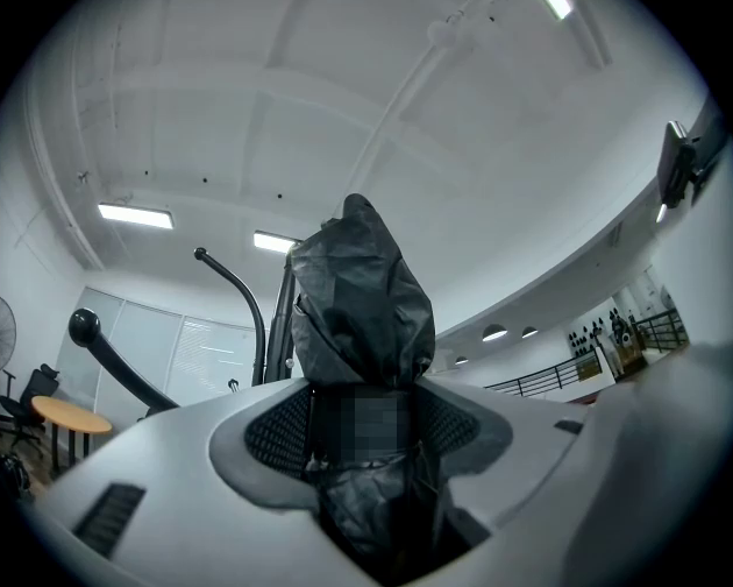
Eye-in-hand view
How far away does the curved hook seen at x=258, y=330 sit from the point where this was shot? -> 0.22 metres.
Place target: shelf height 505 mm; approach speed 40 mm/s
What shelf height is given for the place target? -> The shelf height given for the place target is 505 mm.
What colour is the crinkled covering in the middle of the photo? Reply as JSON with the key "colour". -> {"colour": "black"}
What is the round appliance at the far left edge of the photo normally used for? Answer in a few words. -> Moving air to cool people
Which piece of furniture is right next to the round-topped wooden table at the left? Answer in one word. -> Chair
